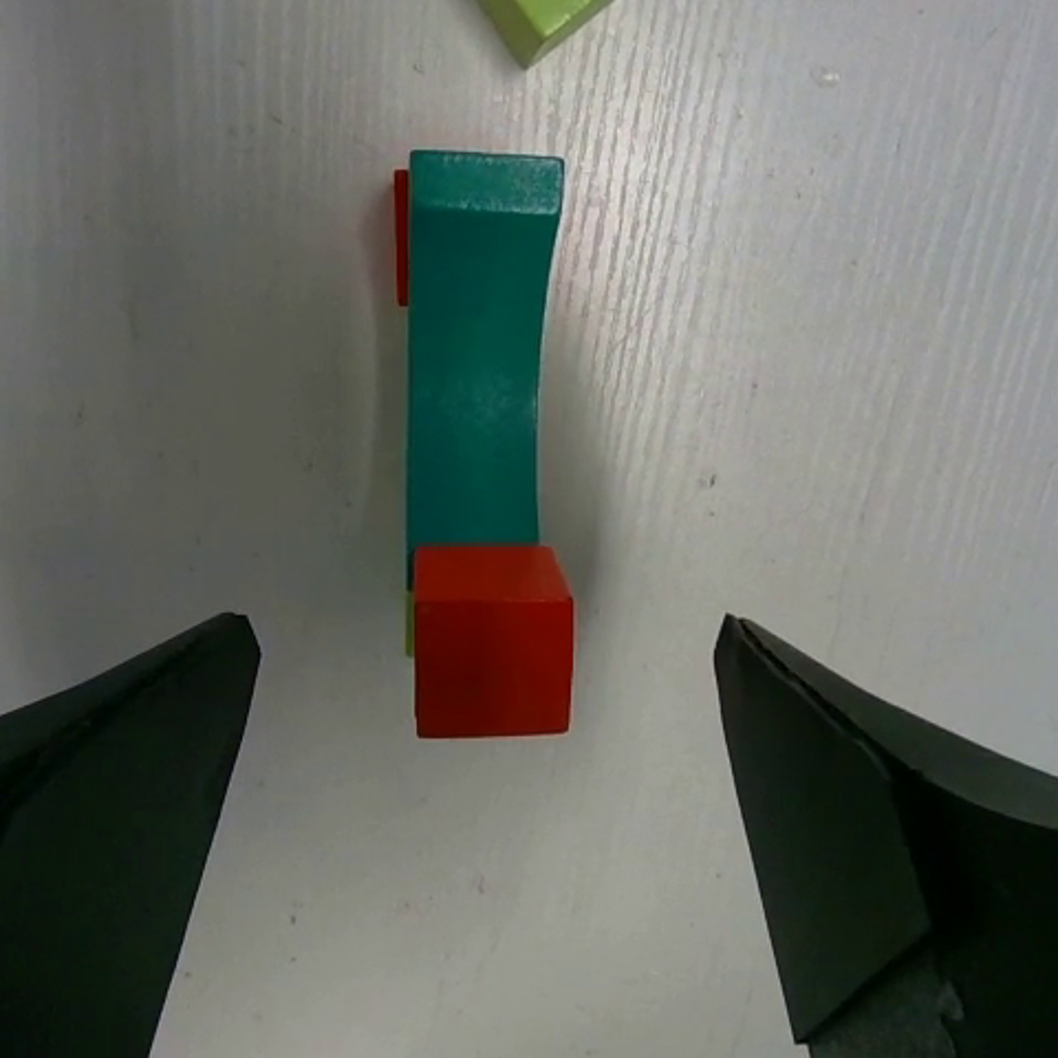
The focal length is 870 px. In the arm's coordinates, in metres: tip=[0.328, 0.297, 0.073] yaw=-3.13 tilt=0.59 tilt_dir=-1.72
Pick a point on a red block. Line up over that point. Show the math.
Red block: at (492, 607)
Where the gripper would land: (484, 638)
Offset right in the picture ≈ 0.000 m
Offset up in the picture ≈ 0.012 m
Picture right, in the arm's axes = (cos(yaw), sin(yaw)) = (cos(-3.13), sin(-3.13)) = (-1.000, -0.012)
Picture up, in the arm's axes = (-sin(yaw), cos(yaw)) = (0.012, -1.000)
Move = offset right × picture right + offset up × picture up = 0.000 × (-1.000, -0.012) + 0.012 × (0.012, -1.000) = (0.000, -0.012) m
New position = tip + move = (0.328, 0.297) + (0.000, -0.012) = (0.328, 0.285) m
Distance to move = √(0.000² + (-0.012)²) = 0.012 m
Lined up already (within 0.02 m)? 0.012 < 0.02, so yes
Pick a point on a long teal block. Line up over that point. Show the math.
Long teal block: at (483, 221)
Where the gripper would land: (484, 638)
Offset right in the picture ≈ 0.001 m
Offset up in the picture ≈ 0.068 m
Picture right, in the arm's axes = (cos(yaw), sin(yaw)) = (cos(-3.13), sin(-3.13)) = (-1.000, -0.012)
Picture up, in the arm's axes = (-sin(yaw), cos(yaw)) = (0.012, -1.000)
Move = offset right × picture right + offset up × picture up = 0.001 × (-1.000, -0.012) + 0.068 × (0.012, -1.000) = (0.000, -0.068) m
New position = tip + move = (0.328, 0.297) + (0.000, -0.068) = (0.328, 0.229) m
Distance to move = √(0.000² + (-0.068)²) = 0.068 m
Lined up already (within 0.02 m)? 0.068 ≥ 0.02, so no
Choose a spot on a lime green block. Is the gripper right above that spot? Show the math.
Lime green block: at (536, 34)
Where the gripper would land: (484, 638)
Offset right in the picture ≈ 0.012 m
Offset up in the picture ≈ 0.102 m
Picture right, in the arm's axes = (cos(yaw), sin(yaw)) = (cos(-3.13), sin(-3.13)) = (-1.000, -0.012)
Picture up, in the arm's axes = (-sin(yaw), cos(yaw)) = (0.012, -1.000)
Move = offset right × picture right + offset up × picture up = 0.012 × (-1.000, -0.012) + 0.102 × (0.012, -1.000) = (-0.011, -0.102) m
New position = tip + move = (0.328, 0.297) + (-0.011, -0.102) = (0.317, 0.195) m
Distance to move = √((-0.011)² + (-0.102)²) = 0.103 m
Lined up (within 0.02 m)? 0.103 ≥ 0.02, so no
